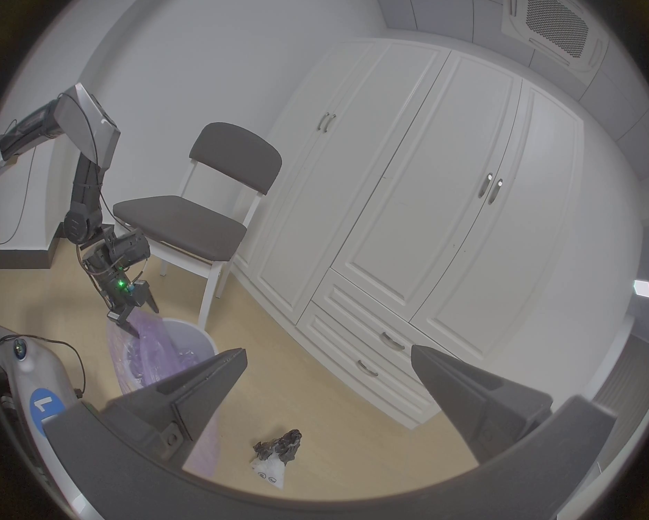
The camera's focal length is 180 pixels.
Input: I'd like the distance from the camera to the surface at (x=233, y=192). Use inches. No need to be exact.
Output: About 47in.
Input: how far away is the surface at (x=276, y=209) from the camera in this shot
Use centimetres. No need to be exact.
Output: About 93cm.
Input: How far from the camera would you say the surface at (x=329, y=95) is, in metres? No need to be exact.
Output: About 0.77m.
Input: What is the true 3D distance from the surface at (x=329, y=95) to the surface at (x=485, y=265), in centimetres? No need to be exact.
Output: About 110cm.
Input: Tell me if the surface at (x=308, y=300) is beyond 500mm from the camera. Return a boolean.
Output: True
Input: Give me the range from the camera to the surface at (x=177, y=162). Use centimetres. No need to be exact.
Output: About 80cm.
